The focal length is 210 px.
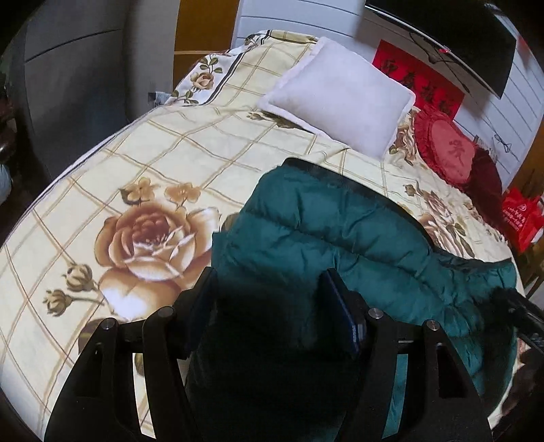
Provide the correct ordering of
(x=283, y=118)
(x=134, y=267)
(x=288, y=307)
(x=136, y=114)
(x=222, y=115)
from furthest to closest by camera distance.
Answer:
(x=136, y=114) > (x=283, y=118) > (x=222, y=115) > (x=134, y=267) > (x=288, y=307)

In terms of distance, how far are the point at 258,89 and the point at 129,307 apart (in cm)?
66.2

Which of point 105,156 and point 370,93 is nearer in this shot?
point 105,156

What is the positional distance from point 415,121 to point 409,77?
0.216m

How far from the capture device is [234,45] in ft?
2.284

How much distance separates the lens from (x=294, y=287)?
4.51 inches

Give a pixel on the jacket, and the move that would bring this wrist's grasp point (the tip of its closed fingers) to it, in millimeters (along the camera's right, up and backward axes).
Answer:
(340,238), offset (46, 24, 2)

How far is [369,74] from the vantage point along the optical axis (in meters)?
0.478

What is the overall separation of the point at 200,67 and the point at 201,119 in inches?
12.67

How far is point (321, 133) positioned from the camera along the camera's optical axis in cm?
51.5

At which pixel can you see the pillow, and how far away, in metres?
(340, 102), 0.480 metres

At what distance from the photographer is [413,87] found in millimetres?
631

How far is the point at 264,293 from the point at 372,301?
0.067 meters

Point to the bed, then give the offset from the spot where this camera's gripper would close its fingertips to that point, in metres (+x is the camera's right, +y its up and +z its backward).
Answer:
[170, 153], offset (-0.172, 0.155, -0.192)

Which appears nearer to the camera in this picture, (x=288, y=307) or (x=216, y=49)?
(x=288, y=307)

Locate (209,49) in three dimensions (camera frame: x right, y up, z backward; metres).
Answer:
(-0.290, 0.830, -0.722)

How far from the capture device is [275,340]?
0.102 meters

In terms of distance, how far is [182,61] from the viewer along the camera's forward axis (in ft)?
2.570

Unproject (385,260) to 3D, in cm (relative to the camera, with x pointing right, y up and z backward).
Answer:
(7.9, -2.6, -12.6)

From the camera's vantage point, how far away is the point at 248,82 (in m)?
0.572
